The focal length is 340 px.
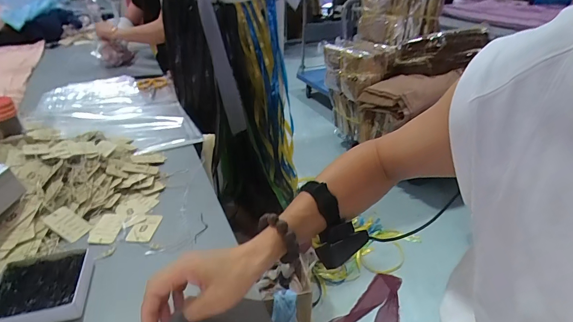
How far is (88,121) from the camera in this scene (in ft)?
2.644

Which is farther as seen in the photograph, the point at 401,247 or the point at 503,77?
the point at 401,247

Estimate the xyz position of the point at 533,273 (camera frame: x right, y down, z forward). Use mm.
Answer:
(173, 80, 246)

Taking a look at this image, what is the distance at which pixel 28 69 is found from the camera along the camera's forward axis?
1.243 meters

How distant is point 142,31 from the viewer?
4.249ft

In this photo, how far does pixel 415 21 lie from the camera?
1886mm

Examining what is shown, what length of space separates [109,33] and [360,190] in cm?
134.5

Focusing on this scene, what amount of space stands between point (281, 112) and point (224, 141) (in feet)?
0.810

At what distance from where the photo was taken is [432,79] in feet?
5.383

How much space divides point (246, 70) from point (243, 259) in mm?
701

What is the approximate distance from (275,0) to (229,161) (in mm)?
553

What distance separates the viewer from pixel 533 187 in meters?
0.236

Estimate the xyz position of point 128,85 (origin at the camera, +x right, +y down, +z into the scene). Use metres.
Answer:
(-0.526, -0.251, 1.108)

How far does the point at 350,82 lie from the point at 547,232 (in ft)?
5.668

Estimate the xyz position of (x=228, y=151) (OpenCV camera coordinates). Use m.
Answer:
(-0.189, -0.029, 1.082)

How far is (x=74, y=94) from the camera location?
42.33 inches

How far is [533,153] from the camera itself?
237 mm

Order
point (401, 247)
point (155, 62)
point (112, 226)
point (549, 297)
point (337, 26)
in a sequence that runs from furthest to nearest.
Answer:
1. point (337, 26)
2. point (401, 247)
3. point (155, 62)
4. point (112, 226)
5. point (549, 297)

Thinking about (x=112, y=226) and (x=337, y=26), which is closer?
(x=112, y=226)

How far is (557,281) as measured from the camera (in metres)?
0.230

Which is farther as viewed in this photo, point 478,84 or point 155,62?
point 155,62

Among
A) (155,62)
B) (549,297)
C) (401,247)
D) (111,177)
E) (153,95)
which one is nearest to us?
(549,297)

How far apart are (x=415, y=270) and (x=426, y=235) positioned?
0.210 m
